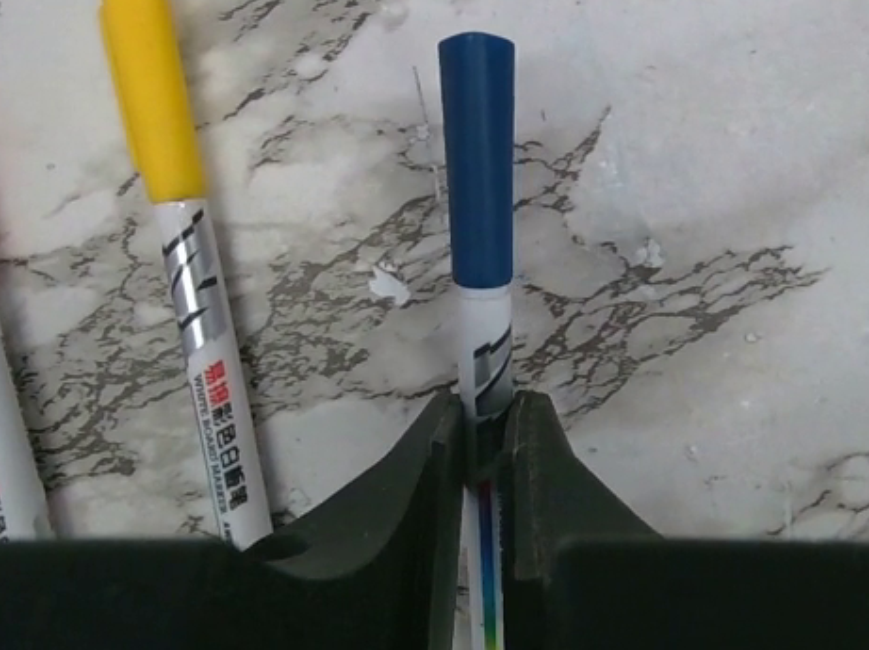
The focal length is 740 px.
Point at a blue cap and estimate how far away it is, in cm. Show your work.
Position in the image: (474, 61)
Edge pixels: (476, 32), (476, 287)
Span in pixels = 287 - 32 = 255 px
Actual span: about 4.2 cm
Distance = focal length * actual span / span in pixels = 740 * 4.2 / 255 = 12.2 cm
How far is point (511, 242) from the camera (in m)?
0.133
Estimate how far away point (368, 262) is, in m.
0.153
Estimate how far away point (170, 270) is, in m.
0.143
